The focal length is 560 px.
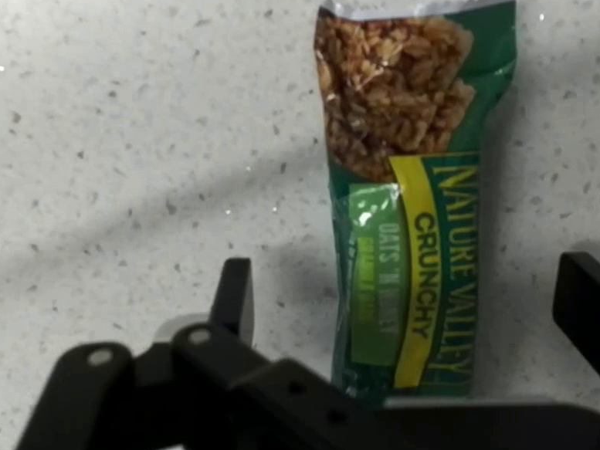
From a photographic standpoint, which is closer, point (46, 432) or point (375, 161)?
point (46, 432)

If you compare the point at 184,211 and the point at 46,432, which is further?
the point at 184,211

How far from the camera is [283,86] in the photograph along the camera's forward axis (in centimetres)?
16.0

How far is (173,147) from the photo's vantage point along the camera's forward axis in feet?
0.551

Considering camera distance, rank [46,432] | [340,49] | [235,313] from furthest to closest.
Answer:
[340,49] → [235,313] → [46,432]

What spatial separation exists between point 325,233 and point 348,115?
0.043 meters

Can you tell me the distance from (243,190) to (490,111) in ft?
0.246

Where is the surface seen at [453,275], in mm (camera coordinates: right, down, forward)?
(41, 13, 149)

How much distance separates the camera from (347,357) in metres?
0.161

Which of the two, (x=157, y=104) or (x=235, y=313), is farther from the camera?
(x=157, y=104)

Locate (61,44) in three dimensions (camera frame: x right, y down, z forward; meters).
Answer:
(-0.068, -0.052, 0.160)

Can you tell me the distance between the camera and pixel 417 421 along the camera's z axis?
9.1 centimetres

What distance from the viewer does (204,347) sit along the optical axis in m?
0.108

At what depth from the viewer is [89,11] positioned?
6.18 inches

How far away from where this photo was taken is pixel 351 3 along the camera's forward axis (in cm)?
15.2

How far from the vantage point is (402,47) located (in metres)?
0.139

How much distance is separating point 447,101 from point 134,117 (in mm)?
89

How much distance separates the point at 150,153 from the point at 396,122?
7.5 centimetres

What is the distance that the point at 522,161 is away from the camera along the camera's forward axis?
16.2 cm

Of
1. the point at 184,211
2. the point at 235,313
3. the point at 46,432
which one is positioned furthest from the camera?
the point at 184,211

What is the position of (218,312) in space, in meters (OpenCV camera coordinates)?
(-0.018, 0.020, 0.127)

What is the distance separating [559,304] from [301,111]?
0.090 m

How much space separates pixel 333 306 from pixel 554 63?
9.6cm
